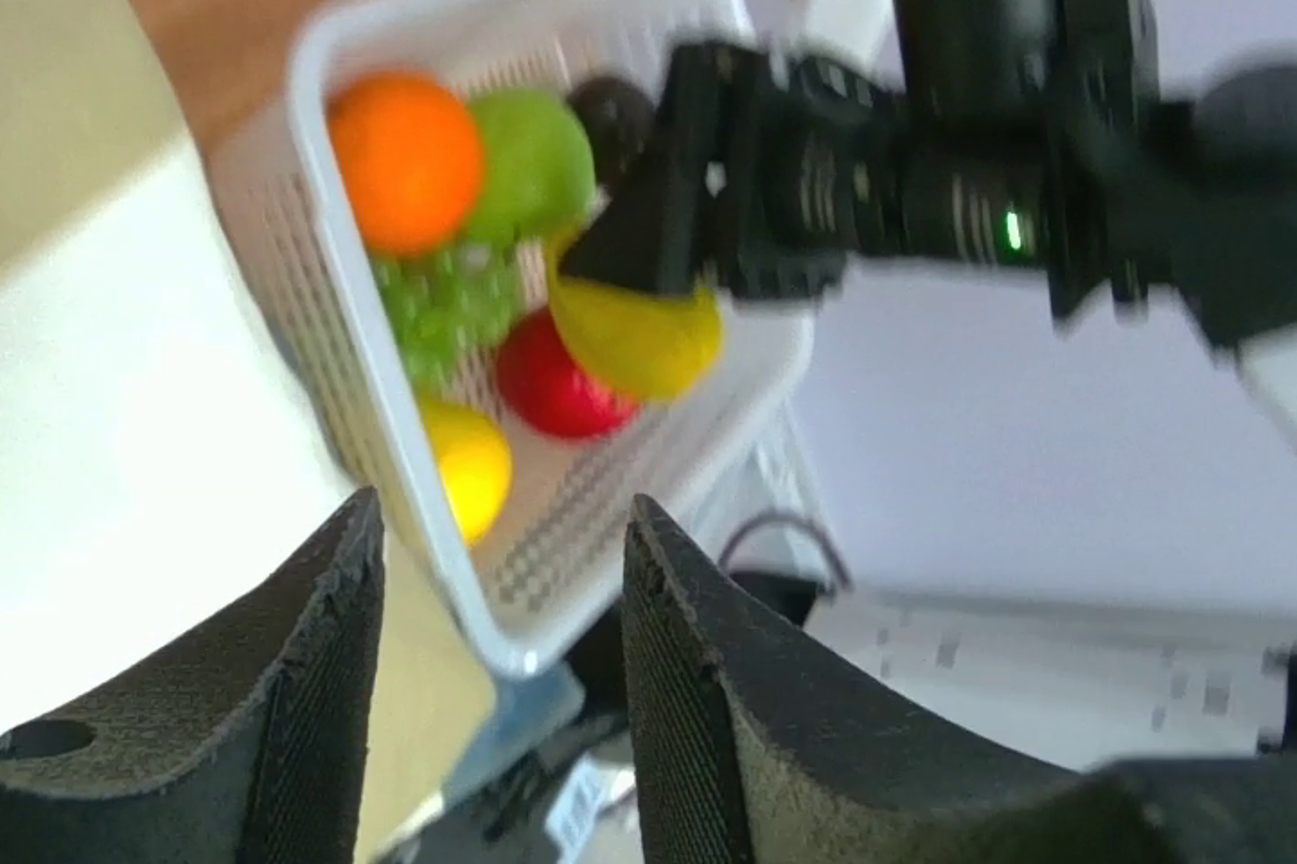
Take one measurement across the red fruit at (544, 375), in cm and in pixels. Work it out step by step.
Physical span: about 6.8 cm
Endpoints: (507, 336), (601, 435)
Span in the image = sqrt((601 - 507)^2 + (435 - 336)^2) = 137 px
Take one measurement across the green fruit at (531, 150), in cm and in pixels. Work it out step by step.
Physical span: about 6.8 cm
Endpoints: (527, 237), (535, 88)
Span in the image = sqrt((535 - 527)^2 + (237 - 88)^2) = 149 px
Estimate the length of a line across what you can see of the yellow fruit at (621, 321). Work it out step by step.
Physical span: about 7.7 cm
Endpoints: (548, 291), (714, 360)
Span in the image = sqrt((714 - 548)^2 + (360 - 291)^2) = 180 px
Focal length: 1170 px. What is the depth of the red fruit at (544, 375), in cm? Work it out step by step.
Depth = focal length * physical span / span in the image = 1170 * 6.8 / 137 = 58.1 cm
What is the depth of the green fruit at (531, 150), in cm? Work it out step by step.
Depth = focal length * physical span / span in the image = 1170 * 6.8 / 149 = 53.4 cm
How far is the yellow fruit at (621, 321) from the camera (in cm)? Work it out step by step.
Depth = focal length * physical span / span in the image = 1170 * 7.7 / 180 = 50.0 cm
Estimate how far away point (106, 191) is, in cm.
27.4
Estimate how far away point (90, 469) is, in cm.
25.7
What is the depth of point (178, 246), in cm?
29.1
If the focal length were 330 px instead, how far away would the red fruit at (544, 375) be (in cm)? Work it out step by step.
Depth = focal length * physical span / span in the image = 330 * 6.8 / 137 = 16.4 cm
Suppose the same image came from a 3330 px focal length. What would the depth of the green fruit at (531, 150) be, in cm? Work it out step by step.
Depth = focal length * physical span / span in the image = 3330 * 6.8 / 149 = 152.0 cm
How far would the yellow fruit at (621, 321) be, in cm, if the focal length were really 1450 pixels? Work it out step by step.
Depth = focal length * physical span / span in the image = 1450 * 7.7 / 180 = 62.0 cm
